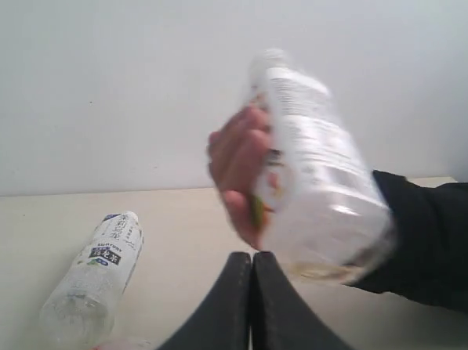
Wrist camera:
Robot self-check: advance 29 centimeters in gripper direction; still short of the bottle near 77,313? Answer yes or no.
no

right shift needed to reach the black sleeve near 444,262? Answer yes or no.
yes

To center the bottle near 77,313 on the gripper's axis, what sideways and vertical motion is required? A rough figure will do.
Go 6 inches to the left and 7 inches down.

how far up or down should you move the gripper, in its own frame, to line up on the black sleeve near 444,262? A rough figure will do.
You'd move 4 inches down.

